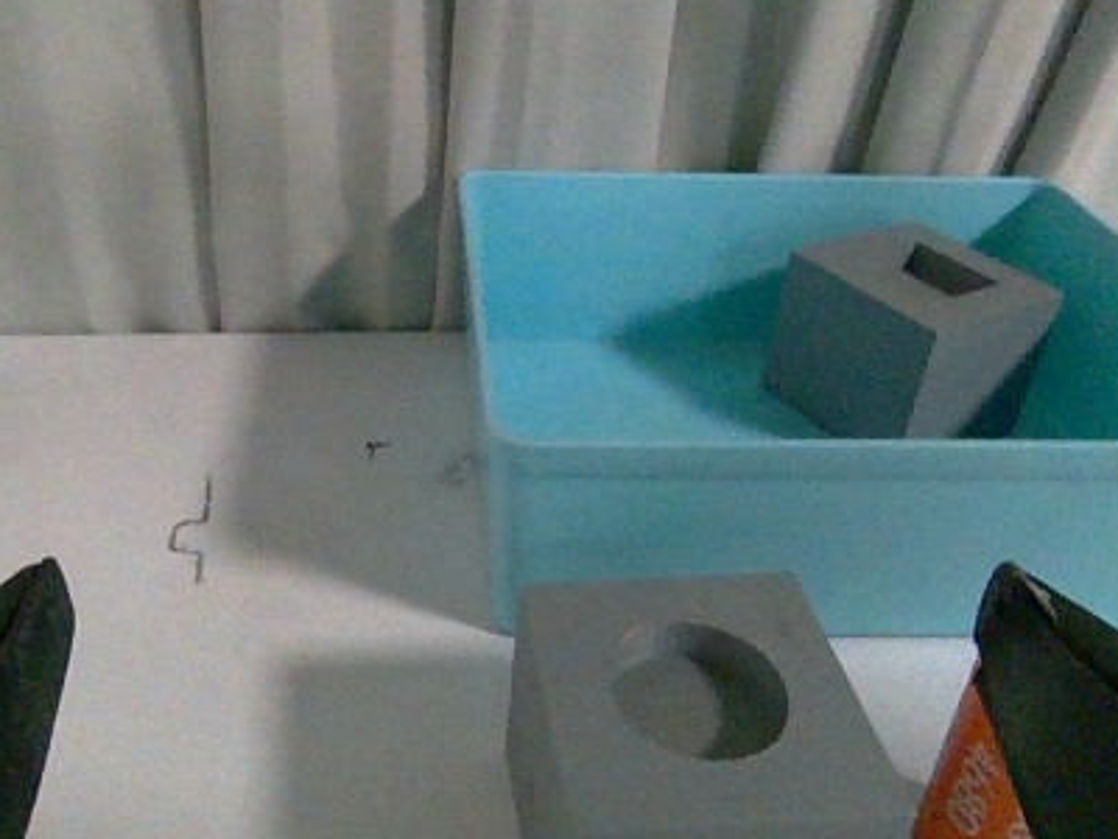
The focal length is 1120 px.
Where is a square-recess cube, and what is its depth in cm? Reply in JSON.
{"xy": [906, 336], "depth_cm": 49.4}
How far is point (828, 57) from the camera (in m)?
0.559
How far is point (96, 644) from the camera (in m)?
0.437
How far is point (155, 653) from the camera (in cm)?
43.4
